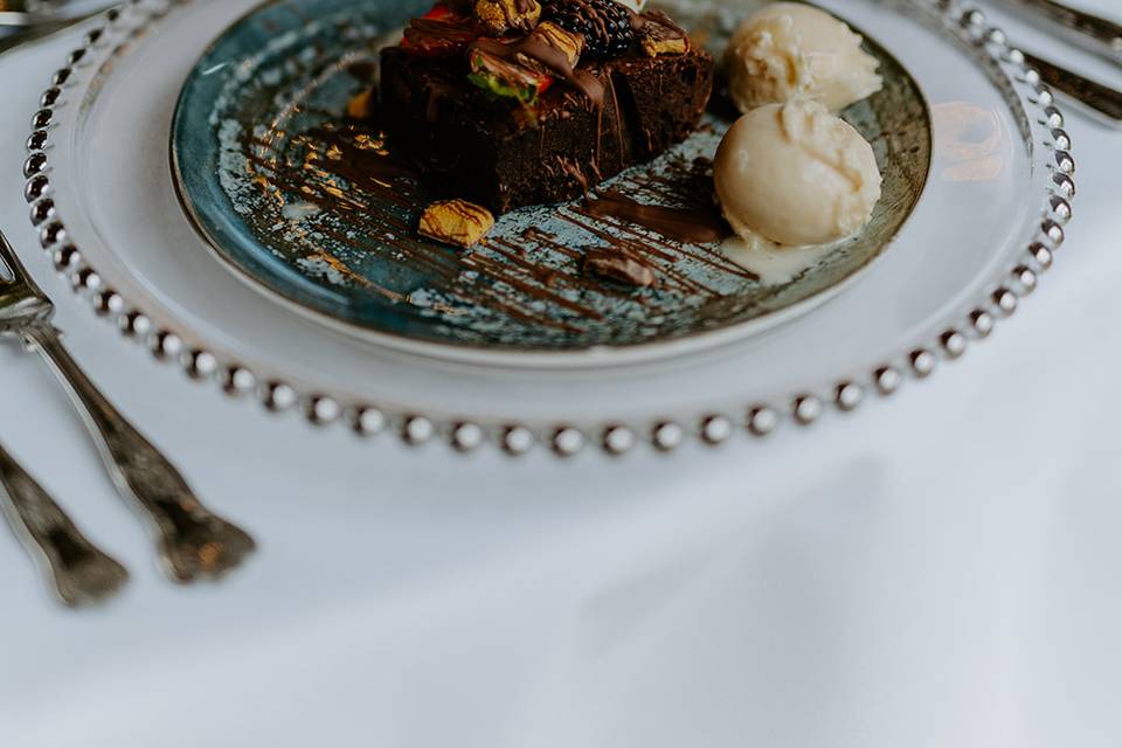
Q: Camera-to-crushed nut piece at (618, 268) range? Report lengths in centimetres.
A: 49.2 centimeters
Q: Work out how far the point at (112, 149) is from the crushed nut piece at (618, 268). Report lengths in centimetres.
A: 17.2 centimeters
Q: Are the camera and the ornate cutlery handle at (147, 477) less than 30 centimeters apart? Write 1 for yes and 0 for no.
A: 0
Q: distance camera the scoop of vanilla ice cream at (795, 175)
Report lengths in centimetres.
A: 50.2 centimeters
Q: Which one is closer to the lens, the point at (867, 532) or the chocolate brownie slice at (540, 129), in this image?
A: The point at (867, 532)
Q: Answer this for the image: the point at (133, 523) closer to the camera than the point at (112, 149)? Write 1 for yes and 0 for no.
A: 1
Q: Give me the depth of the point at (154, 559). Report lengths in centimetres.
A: 40.5 centimeters
